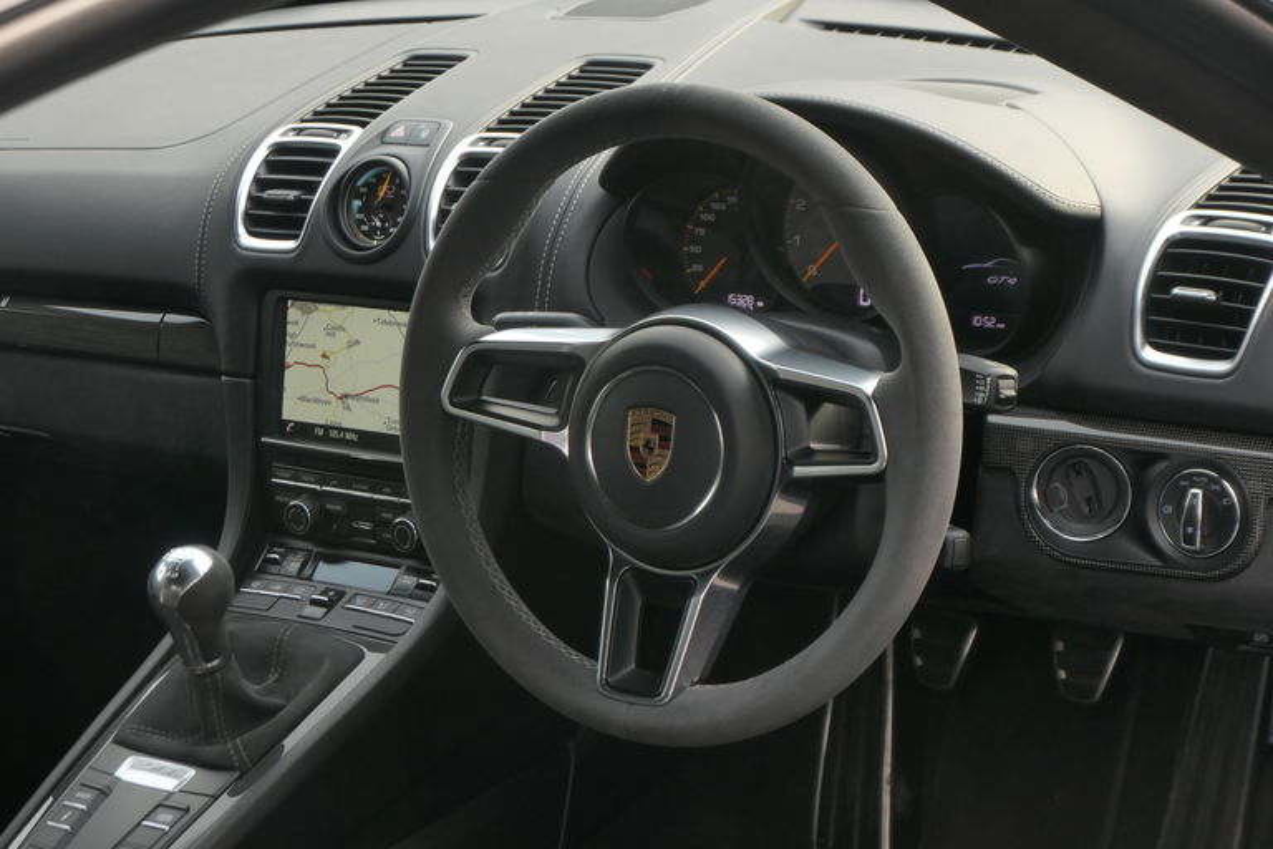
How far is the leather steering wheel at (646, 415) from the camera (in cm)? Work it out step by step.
Opposite edges: (679, 86), (679, 745)
Physical span ≈ 36.3 cm
Apparent span = 745 - 86 = 659 px
Focal length ≈ 2580 px
Depth = focal length × physical span / apparent span = 2580 × 36.3 / 659 = 142.1 cm
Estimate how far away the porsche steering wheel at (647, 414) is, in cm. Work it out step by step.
Opposite edges: (670, 83), (670, 745)
Physical span ≈ 36.4 cm
Apparent span = 745 - 83 = 662 px
Depth = focal length × physical span / apparent span = 2580 × 36.4 / 662 = 141.9 cm
